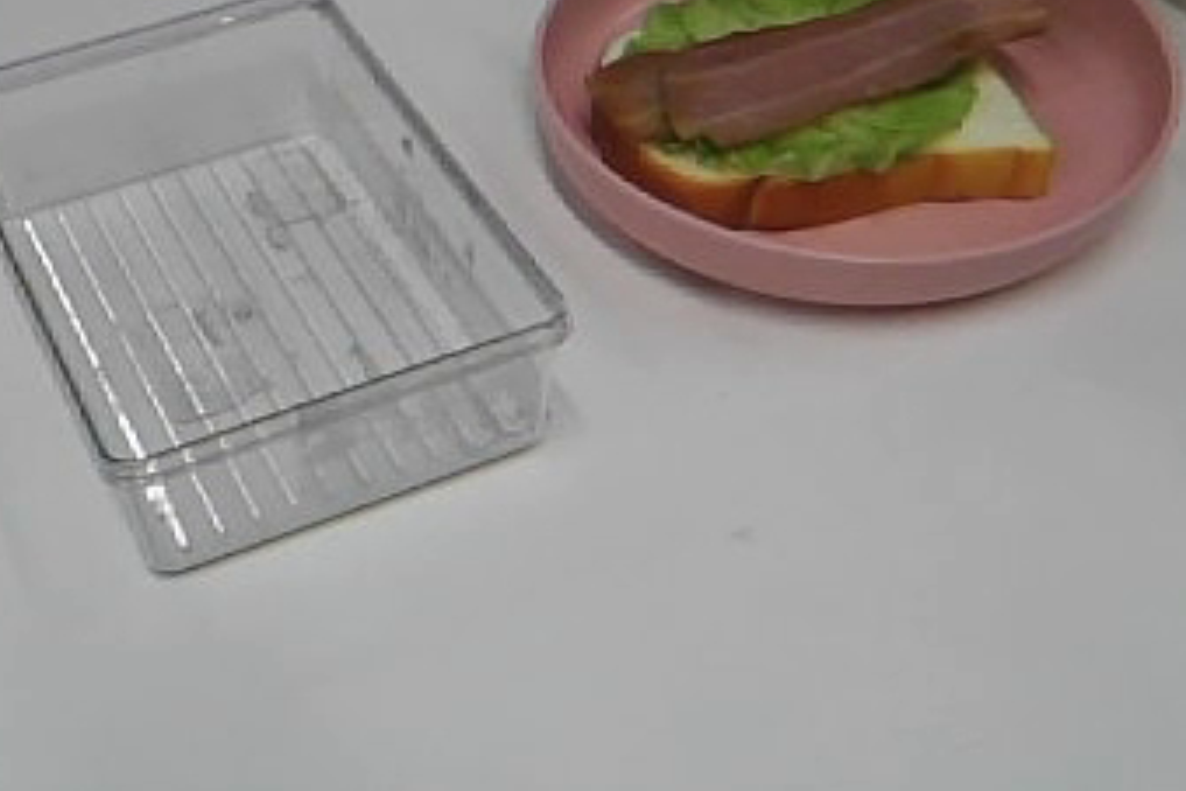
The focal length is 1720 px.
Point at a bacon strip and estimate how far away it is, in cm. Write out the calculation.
Pixel: (743, 85)
Opposite edges: (609, 120), (1038, 2)
Apparent span = sqrt((1038 - 609)**2 + (120 - 2)**2) = 445 px
Actual span ~ 14.9 cm
Distance = focal length * actual span / apparent span = 1720 * 14.9 / 445 = 57.6 cm
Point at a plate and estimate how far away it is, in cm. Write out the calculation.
Pixel: (1100, 82)
Opposite edges: (540, 98), (1177, 98)
Apparent span = 1177 - 540 = 637 px
Actual span ~ 20.3 cm
Distance = focal length * actual span / apparent span = 1720 * 20.3 / 637 = 54.8 cm
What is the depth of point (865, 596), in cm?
46.2
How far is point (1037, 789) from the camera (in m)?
0.421
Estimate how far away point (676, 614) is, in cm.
46.0
